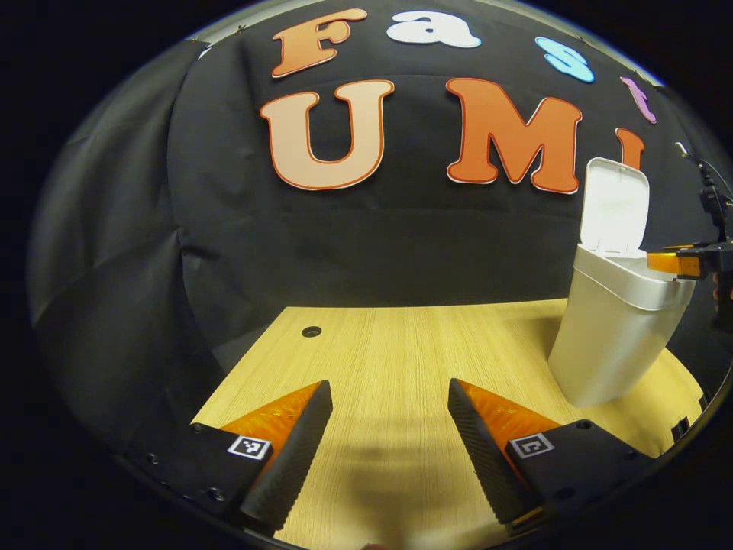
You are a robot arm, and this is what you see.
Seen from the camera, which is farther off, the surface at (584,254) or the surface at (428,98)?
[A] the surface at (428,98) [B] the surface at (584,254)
A
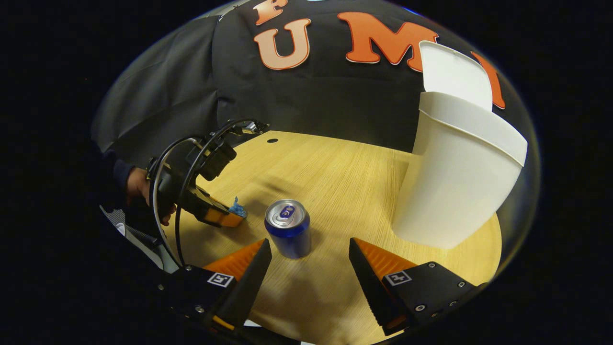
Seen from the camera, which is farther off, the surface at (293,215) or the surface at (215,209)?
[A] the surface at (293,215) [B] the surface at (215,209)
B
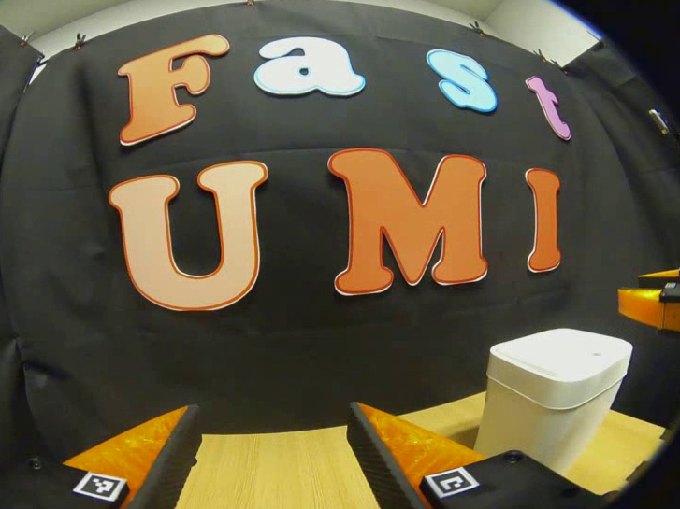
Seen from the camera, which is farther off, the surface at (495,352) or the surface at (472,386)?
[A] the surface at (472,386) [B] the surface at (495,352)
A
